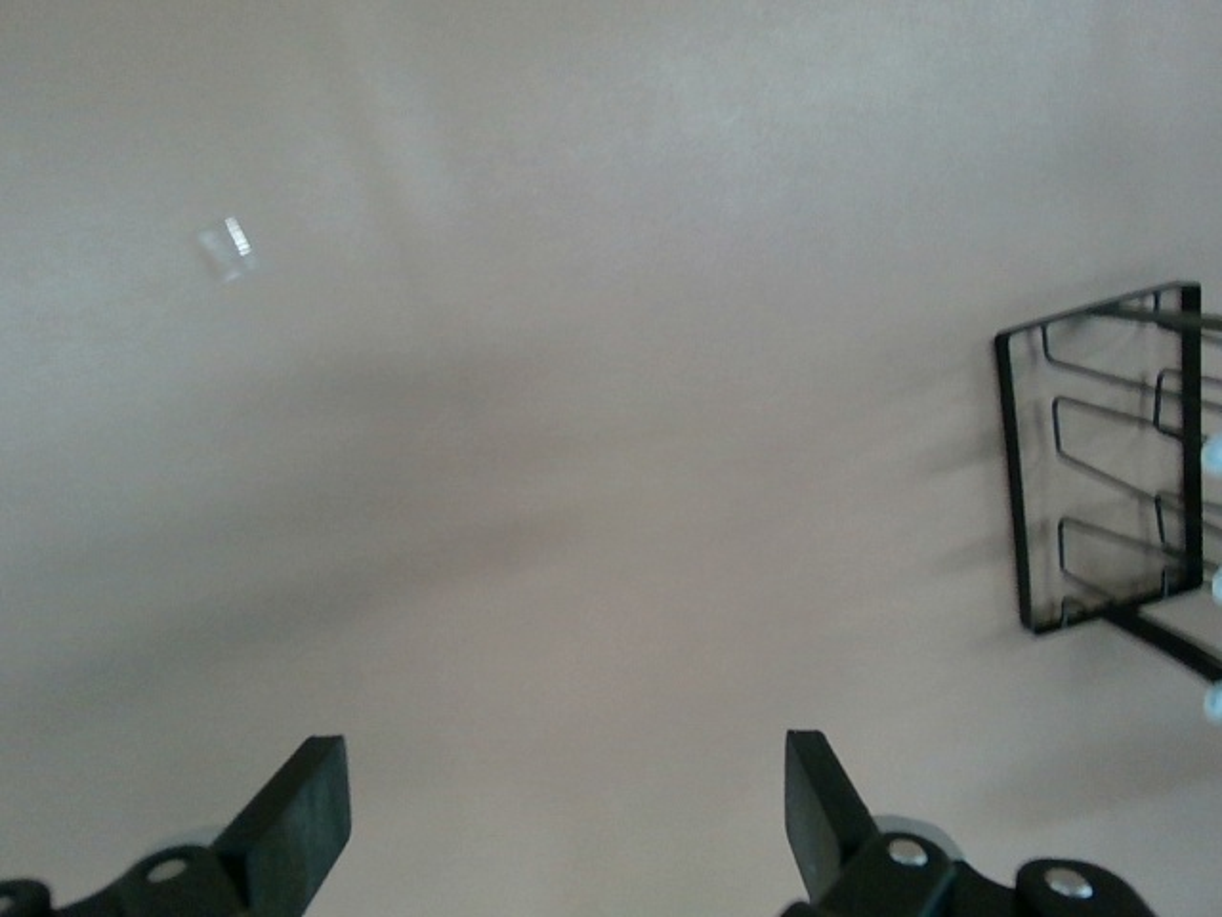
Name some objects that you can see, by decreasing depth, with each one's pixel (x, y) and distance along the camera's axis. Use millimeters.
1. black wire rack: [1106, 405], 491 mm
2. small clear plastic piece: [226, 245], 410 mm

